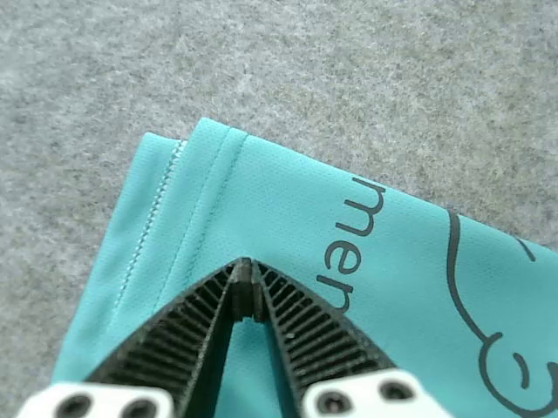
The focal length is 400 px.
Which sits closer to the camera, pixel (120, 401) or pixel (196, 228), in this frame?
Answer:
Pixel (120, 401).
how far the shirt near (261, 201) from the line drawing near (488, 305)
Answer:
~8.4 cm.
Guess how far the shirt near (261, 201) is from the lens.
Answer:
~13.8 cm.
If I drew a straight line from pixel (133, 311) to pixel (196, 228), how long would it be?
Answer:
~3.3 cm.
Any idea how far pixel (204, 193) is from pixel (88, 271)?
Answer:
~4.8 cm.
